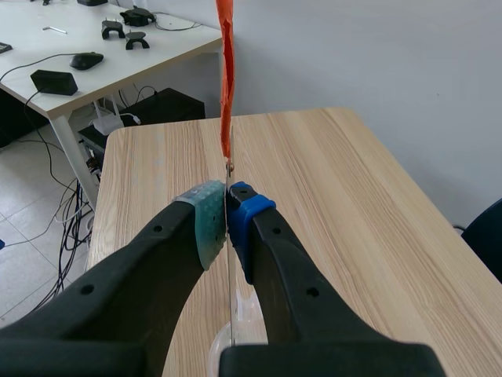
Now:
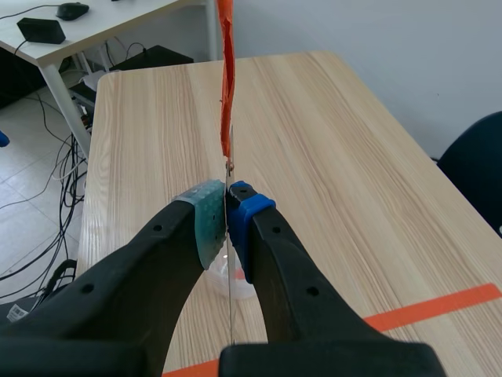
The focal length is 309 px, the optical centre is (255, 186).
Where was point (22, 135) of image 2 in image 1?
[27, 171]
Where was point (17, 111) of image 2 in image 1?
[26, 145]
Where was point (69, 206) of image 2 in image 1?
[70, 249]
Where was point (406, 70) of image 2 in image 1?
[423, 125]
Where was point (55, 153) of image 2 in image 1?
[60, 193]
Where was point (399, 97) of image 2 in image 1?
[415, 151]
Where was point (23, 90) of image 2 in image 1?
[34, 124]
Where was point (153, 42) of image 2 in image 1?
[164, 84]
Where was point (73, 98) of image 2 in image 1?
[81, 141]
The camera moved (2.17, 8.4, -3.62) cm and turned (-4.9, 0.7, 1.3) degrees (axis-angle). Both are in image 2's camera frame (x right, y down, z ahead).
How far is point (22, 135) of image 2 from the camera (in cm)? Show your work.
In image 1: (27, 171)
Lens distortion: too large to triangulate
Depth by eye: about 174.0 cm
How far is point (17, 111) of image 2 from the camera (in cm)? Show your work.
In image 1: (26, 145)
Lens distortion: too large to triangulate
Depth by eye: about 188.7 cm
